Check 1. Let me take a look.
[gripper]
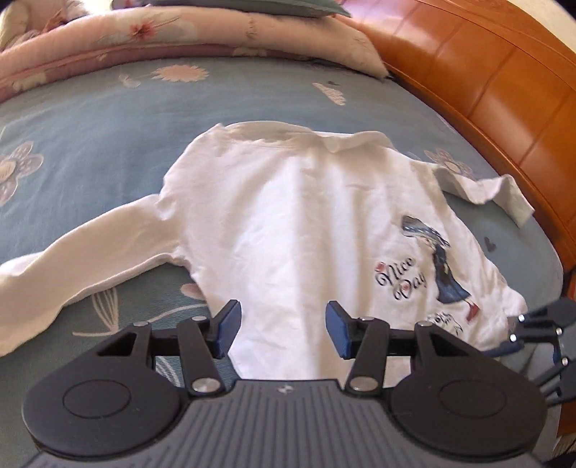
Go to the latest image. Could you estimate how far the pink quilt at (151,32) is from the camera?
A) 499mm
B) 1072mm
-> A)
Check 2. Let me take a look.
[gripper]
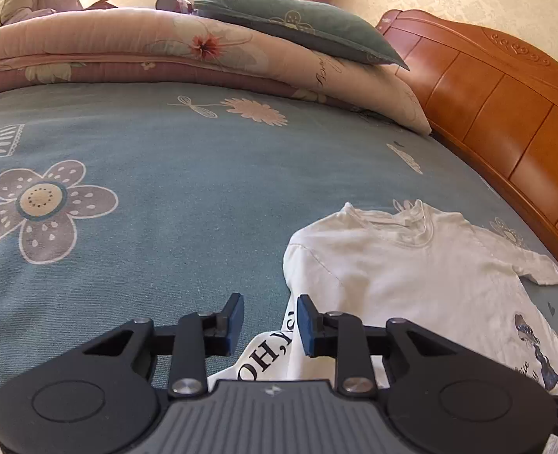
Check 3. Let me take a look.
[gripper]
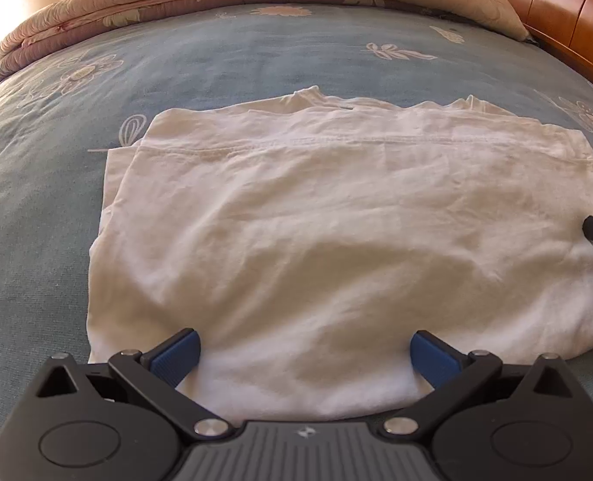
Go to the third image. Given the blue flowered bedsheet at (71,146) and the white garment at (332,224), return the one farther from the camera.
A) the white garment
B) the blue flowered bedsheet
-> B)
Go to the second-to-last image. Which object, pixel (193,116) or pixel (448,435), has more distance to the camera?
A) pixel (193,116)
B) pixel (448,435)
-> A)
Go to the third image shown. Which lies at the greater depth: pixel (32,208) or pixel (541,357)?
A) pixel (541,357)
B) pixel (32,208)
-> B)
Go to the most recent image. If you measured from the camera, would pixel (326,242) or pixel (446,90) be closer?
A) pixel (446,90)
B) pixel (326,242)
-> B)
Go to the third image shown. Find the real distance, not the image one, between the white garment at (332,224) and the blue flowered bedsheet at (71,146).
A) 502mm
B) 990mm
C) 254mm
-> C)
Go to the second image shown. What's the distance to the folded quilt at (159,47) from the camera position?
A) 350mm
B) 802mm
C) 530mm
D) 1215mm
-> C)
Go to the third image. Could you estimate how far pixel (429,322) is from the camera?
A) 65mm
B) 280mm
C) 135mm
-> C)
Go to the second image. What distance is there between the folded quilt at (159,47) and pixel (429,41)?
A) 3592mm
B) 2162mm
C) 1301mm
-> C)
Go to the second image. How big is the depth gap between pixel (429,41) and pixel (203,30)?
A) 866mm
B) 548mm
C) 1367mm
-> B)
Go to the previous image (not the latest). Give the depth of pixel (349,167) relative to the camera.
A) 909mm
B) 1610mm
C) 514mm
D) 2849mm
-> C)
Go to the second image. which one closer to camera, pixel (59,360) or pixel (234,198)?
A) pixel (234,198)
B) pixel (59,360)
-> B)
